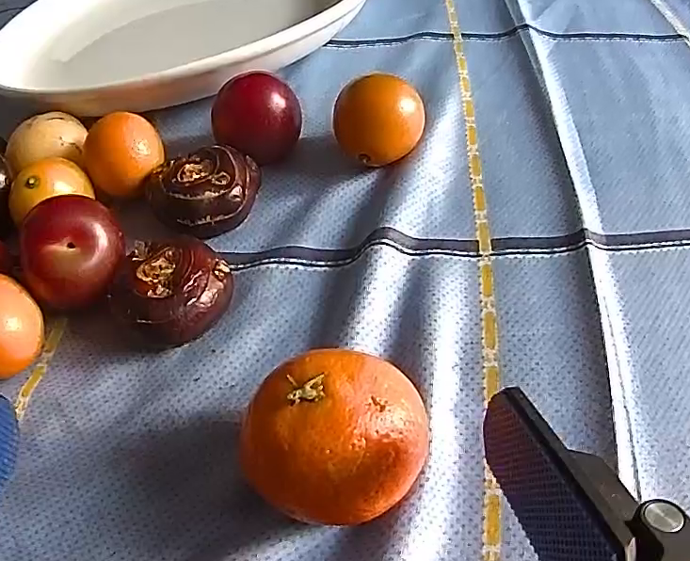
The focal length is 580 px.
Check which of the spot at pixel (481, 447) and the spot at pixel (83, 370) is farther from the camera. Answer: That's the spot at pixel (83, 370).
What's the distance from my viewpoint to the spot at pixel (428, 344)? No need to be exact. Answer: 18 centimetres.
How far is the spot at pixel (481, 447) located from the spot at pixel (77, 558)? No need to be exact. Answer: Just about 12 centimetres.
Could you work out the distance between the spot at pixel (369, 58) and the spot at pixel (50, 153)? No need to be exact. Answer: About 17 centimetres apart.
